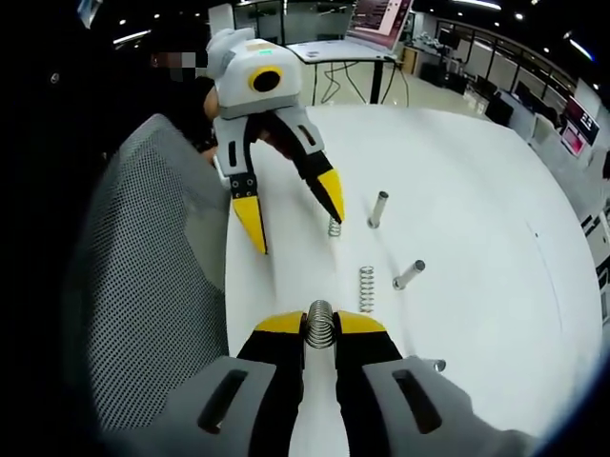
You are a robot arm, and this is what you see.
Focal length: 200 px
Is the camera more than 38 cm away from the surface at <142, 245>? nope
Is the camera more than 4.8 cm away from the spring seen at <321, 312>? yep
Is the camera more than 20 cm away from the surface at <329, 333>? nope
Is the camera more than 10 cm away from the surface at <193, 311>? yep
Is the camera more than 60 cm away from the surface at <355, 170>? nope
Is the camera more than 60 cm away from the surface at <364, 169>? nope
